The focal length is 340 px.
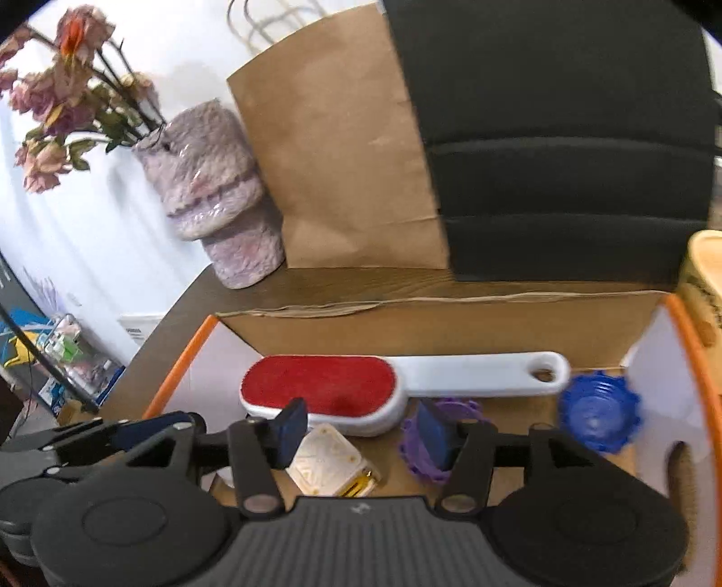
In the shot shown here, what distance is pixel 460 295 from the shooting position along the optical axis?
287 millimetres

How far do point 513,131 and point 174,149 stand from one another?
32.6 centimetres

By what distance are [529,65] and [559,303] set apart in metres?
0.162

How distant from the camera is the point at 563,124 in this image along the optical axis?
17.2 cm

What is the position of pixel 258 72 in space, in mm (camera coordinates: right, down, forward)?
(-108, -263, 263)

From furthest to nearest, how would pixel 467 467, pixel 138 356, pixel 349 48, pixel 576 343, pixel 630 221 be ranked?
1. pixel 138 356
2. pixel 349 48
3. pixel 630 221
4. pixel 576 343
5. pixel 467 467

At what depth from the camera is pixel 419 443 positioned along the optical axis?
0.597 feet

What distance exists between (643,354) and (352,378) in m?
0.190

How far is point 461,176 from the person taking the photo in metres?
0.234

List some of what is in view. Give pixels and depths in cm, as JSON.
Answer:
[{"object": "blue toothed cap", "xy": [600, 416], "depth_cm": 14.9}, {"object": "cream square case", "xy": [329, 461], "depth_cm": 17.5}, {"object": "purple toothed cap", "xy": [415, 456], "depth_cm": 17.8}]

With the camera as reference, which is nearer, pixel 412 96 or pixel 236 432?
pixel 236 432

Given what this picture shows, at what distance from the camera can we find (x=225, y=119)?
316 mm

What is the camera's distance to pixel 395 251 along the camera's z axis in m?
0.328

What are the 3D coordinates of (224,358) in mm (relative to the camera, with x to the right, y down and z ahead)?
(-111, 27, 254)

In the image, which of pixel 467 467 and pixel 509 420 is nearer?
pixel 467 467

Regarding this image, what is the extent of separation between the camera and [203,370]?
237 millimetres

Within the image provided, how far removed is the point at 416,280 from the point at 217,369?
198 millimetres

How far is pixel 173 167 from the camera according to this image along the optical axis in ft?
0.967
